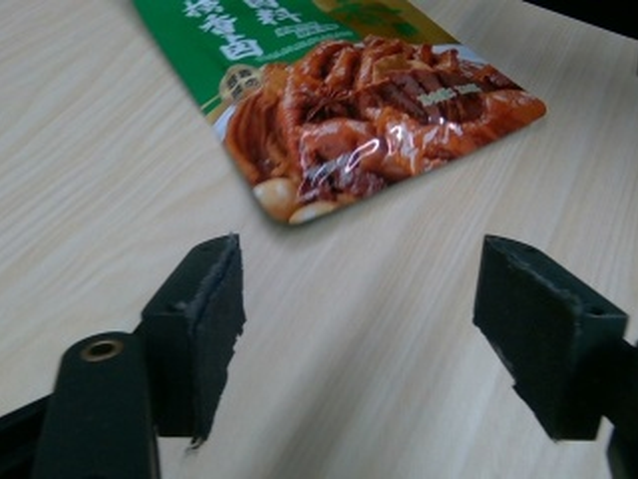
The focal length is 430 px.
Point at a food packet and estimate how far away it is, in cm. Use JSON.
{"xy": [349, 102], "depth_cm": 21.6}
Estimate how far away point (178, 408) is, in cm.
7.1
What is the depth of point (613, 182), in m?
0.213
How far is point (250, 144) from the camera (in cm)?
20.8
